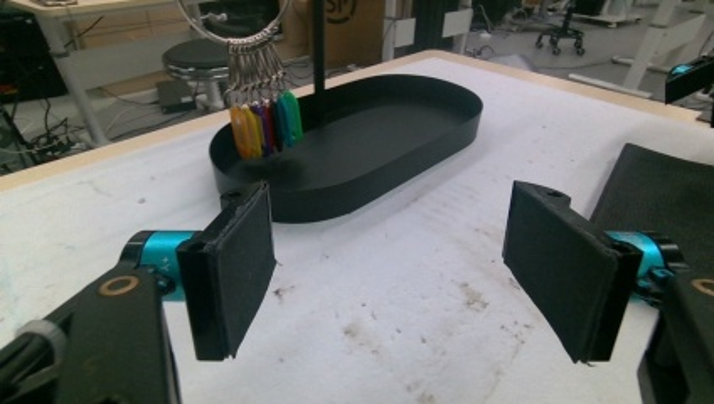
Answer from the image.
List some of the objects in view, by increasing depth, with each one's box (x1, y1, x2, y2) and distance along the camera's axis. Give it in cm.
black mat: [591, 143, 714, 269]; 28.1 cm
colorful key tag: [231, 106, 251, 160]; 29.4 cm
colorful key tag: [241, 104, 261, 158]; 30.5 cm
colorful key tag: [281, 91, 303, 141]; 31.3 cm
colorful key tag: [276, 98, 295, 146]; 31.4 cm
black oval tray: [209, 76, 483, 222]; 38.4 cm
black stool: [163, 39, 229, 111]; 100.9 cm
cardboard box: [325, 0, 386, 69]; 246.3 cm
black office chair: [536, 0, 586, 56]; 302.2 cm

